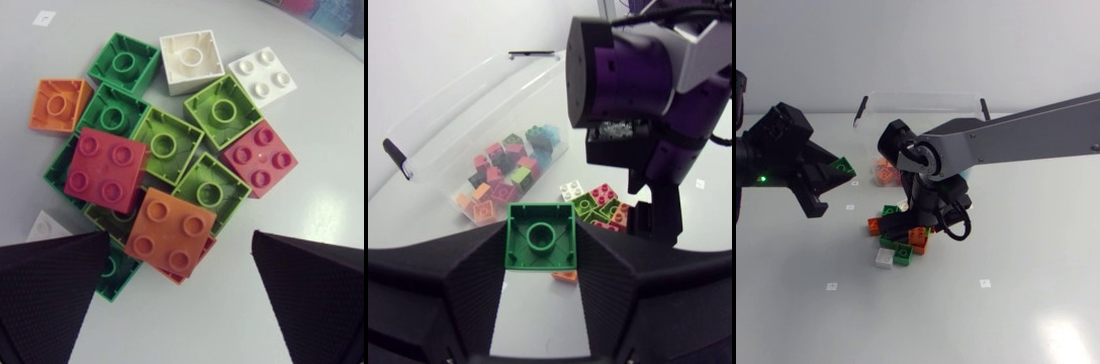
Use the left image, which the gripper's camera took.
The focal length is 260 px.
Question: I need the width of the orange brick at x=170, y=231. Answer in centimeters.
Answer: 3.2 cm

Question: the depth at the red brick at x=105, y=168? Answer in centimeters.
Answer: 10.7 cm

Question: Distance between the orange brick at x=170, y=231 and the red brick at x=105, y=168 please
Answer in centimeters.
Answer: 3.9 cm

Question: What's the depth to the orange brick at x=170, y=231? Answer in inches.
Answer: 4.1 in

